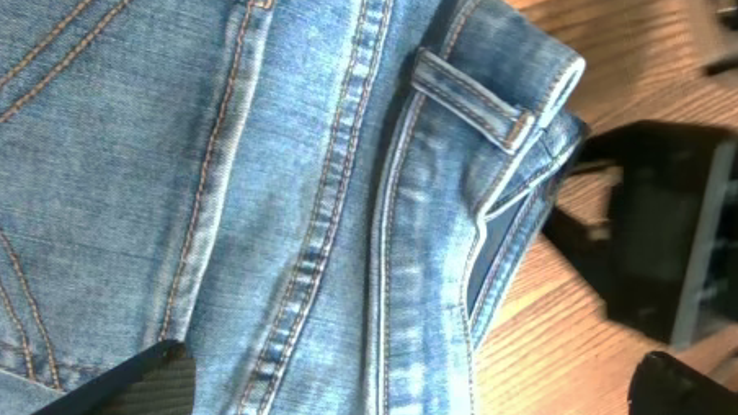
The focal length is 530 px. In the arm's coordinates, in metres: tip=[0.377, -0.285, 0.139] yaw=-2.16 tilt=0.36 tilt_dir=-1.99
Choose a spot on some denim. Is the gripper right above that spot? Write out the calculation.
Denim: at (239, 134)
Spot straight below the gripper: (315, 181)
Error right in the image: about -0.021 m
Error up in the image: about 0.019 m
Image right, in the arm's axes = (cos(yaw), sin(yaw)) = (cos(-2.16), sin(-2.16)) = (-0.556, -0.831)
Image up, in the arm's axes = (-sin(yaw), cos(yaw)) = (0.831, -0.556)
Move = error right * image right + error up * image up = -0.021 * (-0.556, -0.831) + 0.019 * (0.831, -0.556) = (0.027, 0.007) m
Goal = tip + move = (0.377, -0.285) + (0.027, 0.007) = (0.404, -0.278) m
Length of the move = sqrt(0.027^2 + 0.007^2) = 0.028 m
Lined up (within 0.02 m)? 0.028 >= 0.02, so no
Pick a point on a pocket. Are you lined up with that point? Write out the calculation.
Pocket: at (82, 23)
Spot straight below the gripper: (315, 181)
Error right in the image: about -0.057 m
Error up in the image: about 0.052 m
Image right, in the arm's axes = (cos(yaw), sin(yaw)) = (cos(-2.16), sin(-2.16)) = (-0.556, -0.831)
Image up, in the arm's axes = (-sin(yaw), cos(yaw)) = (0.831, -0.556)
Move = error right * image right + error up * image up = -0.057 * (-0.556, -0.831) + 0.052 * (0.831, -0.556) = (0.075, 0.018) m
Goal = tip + move = (0.377, -0.285) + (0.075, 0.018) = (0.452, -0.267) m
Length of the move = sqrt(0.075^2 + 0.018^2) = 0.077 m
Lined up (within 0.02 m)? 0.077 >= 0.02, so no
